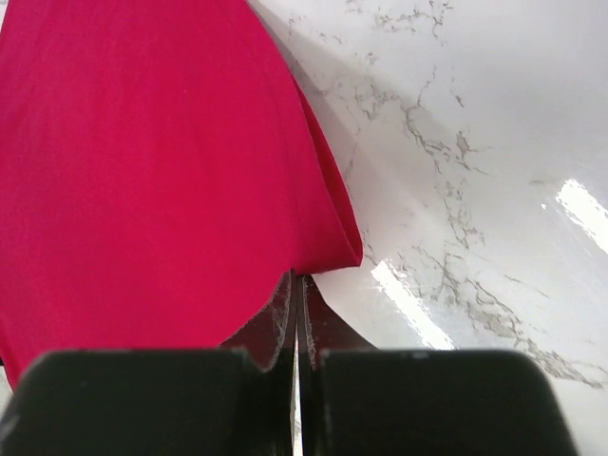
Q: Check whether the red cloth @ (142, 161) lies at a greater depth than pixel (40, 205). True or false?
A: False.
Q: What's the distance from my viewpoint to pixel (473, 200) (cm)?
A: 19.1 centimetres.
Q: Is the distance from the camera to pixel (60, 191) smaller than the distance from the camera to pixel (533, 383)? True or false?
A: False.
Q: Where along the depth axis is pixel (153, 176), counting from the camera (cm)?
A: 29.8 centimetres.
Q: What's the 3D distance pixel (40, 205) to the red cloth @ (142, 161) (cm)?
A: 17.2 centimetres.
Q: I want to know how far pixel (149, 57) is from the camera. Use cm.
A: 28.1 centimetres.
